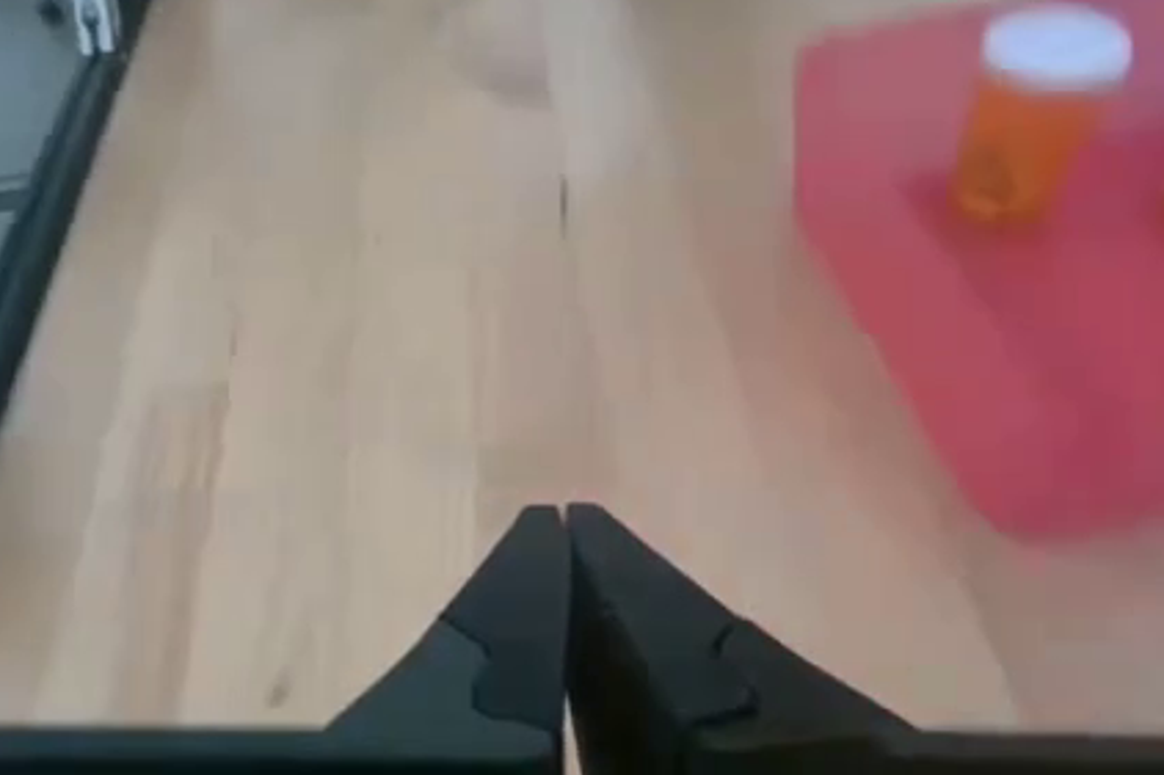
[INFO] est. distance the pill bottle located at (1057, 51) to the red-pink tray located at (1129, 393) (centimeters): 12.1
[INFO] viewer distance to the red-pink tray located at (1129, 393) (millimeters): 289
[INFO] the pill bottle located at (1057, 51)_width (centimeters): 4.3
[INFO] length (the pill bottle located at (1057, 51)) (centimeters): 7.7
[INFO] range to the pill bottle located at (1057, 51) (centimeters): 30.2
